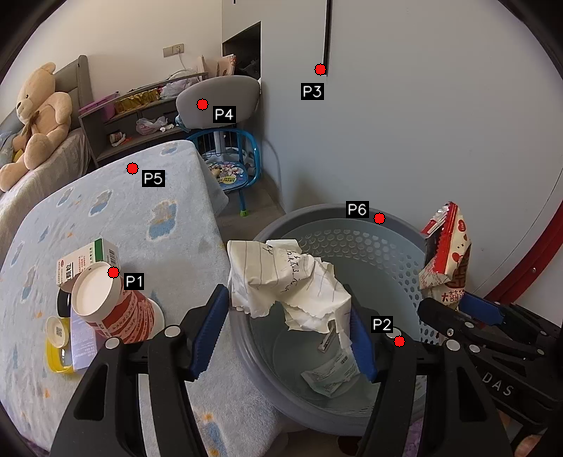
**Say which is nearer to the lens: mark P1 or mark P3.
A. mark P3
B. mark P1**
B

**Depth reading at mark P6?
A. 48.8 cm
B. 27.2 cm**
B

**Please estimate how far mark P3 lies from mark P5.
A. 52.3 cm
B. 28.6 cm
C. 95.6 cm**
A

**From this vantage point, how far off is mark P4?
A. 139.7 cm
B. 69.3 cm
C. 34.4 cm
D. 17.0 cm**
B

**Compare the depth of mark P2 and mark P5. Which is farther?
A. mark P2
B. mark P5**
B

